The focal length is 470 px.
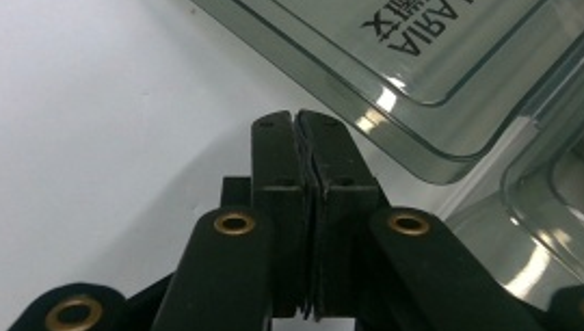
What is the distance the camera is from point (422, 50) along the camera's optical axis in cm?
11.1

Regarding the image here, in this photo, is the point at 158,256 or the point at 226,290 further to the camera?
the point at 158,256

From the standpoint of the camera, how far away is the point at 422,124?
0.103m

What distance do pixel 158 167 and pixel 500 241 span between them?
0.078 metres

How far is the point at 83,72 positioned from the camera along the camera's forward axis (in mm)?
114

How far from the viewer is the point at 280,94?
12.2cm

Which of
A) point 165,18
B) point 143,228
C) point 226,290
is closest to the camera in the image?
point 226,290

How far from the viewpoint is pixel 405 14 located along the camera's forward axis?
0.379ft

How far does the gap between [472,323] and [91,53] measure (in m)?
0.105

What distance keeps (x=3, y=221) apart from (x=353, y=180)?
76 millimetres

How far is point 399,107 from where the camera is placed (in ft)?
0.343

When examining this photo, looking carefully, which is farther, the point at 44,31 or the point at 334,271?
the point at 44,31

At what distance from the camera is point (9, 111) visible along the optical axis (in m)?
0.108

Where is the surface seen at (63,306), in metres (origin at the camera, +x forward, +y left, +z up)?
(0.060, 0.030, -0.019)

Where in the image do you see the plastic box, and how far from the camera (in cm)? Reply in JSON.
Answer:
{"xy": [407, 9], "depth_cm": 11.6}

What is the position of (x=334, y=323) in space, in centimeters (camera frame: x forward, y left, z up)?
(10.2, -0.9, -3.4)

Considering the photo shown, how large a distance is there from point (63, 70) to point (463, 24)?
9.9 cm

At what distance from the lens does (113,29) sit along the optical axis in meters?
0.120
